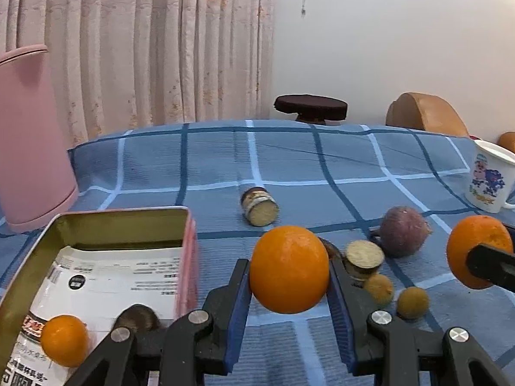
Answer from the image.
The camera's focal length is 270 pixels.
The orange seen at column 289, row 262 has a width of 3.3 cm.
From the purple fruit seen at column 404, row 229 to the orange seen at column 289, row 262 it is 16.1 cm.
